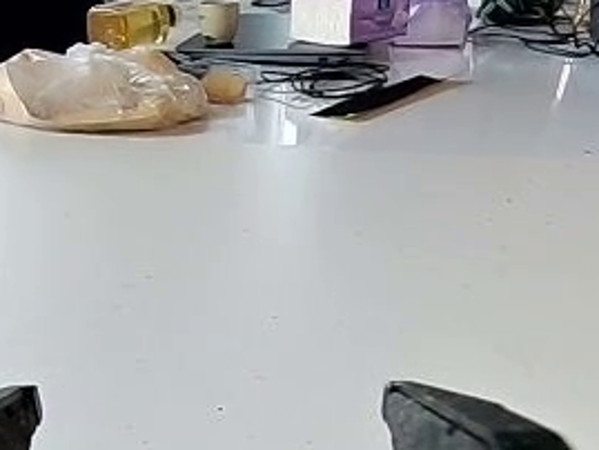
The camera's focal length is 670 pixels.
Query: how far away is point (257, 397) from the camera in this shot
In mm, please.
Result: 285 millimetres, roughly.
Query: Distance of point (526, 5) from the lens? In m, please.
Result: 1.176 metres, roughly.
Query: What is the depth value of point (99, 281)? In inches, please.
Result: Around 14.8 inches.
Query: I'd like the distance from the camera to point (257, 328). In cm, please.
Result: Approximately 34.0 centimetres.
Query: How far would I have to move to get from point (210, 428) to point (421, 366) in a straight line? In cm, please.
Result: ~11.0 centimetres
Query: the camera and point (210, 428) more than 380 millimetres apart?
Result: No.
